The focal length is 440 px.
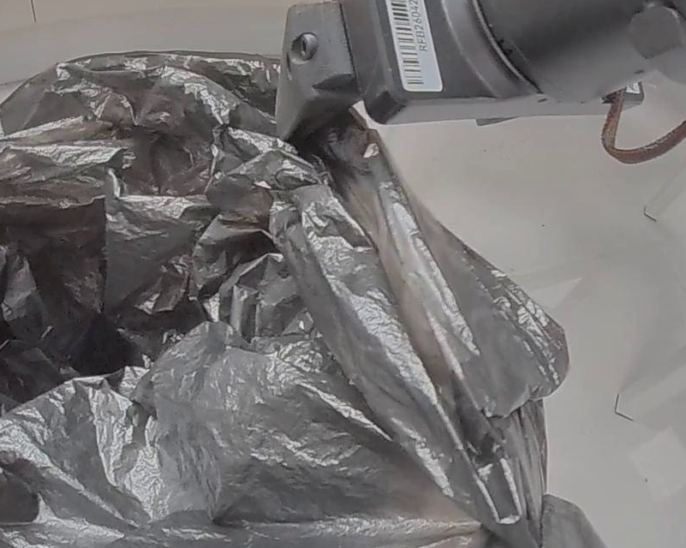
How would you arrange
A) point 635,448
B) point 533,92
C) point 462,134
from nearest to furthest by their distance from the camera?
point 533,92 < point 635,448 < point 462,134

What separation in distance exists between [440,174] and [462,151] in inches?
2.63

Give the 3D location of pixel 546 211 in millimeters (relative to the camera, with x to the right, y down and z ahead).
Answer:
(277, -89, 567)

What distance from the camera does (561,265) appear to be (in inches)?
20.27

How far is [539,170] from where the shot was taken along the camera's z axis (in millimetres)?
614

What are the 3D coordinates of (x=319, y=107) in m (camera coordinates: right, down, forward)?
(-0.008, -0.044, 0.120)

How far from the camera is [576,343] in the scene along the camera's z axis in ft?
1.486

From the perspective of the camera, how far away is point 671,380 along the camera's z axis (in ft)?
1.046

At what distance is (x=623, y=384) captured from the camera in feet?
1.387

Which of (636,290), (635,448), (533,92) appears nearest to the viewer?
(533,92)

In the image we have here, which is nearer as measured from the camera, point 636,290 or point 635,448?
point 635,448

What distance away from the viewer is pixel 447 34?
10.0 centimetres

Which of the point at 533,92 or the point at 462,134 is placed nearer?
the point at 533,92

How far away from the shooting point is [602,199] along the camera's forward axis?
594 millimetres

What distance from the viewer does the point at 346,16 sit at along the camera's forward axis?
0.353 ft

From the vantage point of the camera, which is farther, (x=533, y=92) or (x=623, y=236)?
(x=623, y=236)

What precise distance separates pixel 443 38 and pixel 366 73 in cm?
2.1

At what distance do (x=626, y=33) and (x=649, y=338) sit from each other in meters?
0.520

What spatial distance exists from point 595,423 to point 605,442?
23mm

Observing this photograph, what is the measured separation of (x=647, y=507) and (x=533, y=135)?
0.580 metres

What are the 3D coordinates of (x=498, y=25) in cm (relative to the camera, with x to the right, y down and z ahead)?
(3.3, -6.1, 9.4)

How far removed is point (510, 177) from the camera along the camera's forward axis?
0.596m

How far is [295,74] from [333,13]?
0.73 inches
